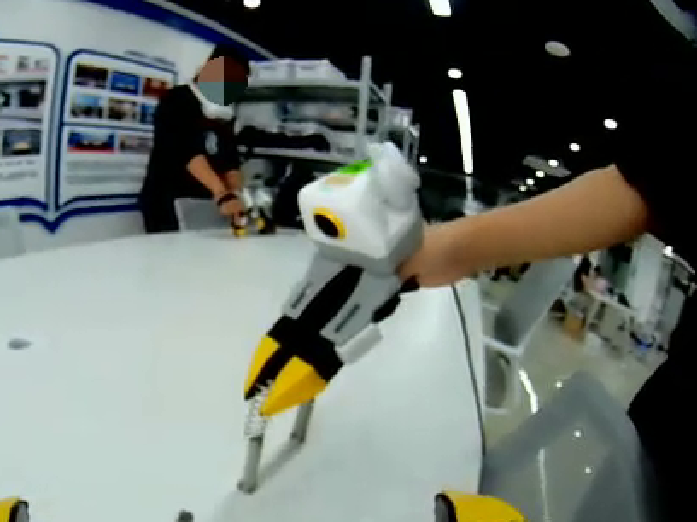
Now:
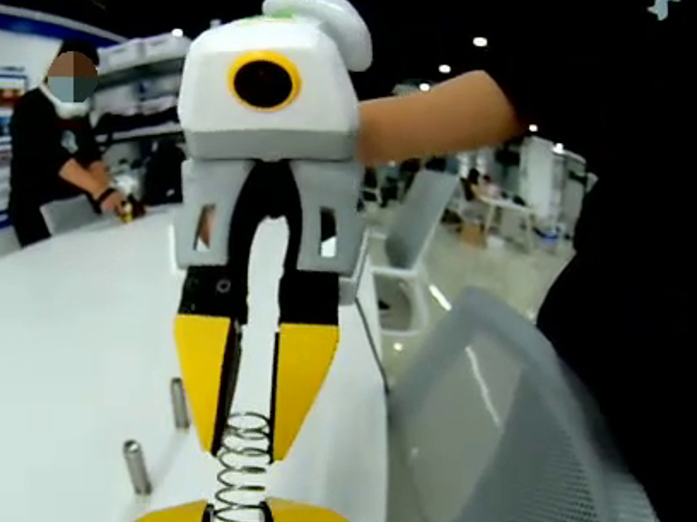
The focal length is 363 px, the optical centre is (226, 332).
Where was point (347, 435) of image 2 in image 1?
[442, 483]
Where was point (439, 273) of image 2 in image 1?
[535, 360]
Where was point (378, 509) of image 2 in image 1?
out of view
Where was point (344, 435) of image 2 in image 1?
[439, 482]
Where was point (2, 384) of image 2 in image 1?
[118, 351]
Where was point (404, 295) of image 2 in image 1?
[501, 372]
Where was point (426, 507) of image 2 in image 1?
out of view
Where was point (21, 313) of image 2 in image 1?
[144, 291]
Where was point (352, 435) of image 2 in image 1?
[446, 484]
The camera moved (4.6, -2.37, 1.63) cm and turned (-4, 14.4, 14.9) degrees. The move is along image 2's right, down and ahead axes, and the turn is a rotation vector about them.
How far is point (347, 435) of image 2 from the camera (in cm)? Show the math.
Match in image 1: (442, 483)
Lens distortion: too large to triangulate
Estimated depth ≈ 33.9 cm
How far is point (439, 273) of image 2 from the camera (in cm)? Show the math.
Match in image 1: (535, 360)
Lens distortion: too large to triangulate
Estimated depth ≈ 273.9 cm
